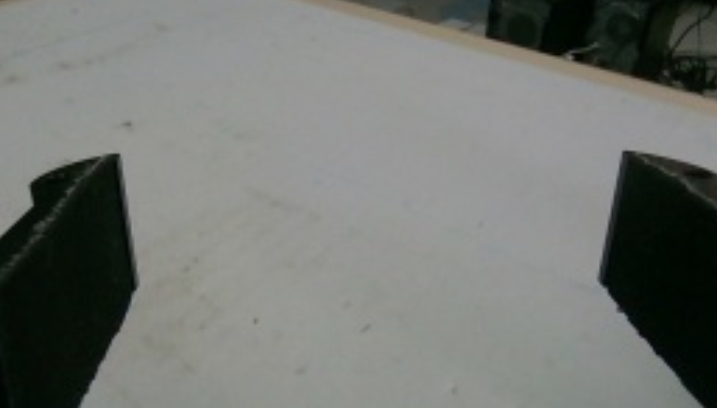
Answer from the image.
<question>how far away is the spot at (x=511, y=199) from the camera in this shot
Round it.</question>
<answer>12 in</answer>
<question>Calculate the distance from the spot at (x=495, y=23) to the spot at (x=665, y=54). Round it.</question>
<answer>22 in</answer>
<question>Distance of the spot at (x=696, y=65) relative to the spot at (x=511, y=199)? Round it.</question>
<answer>75 in</answer>
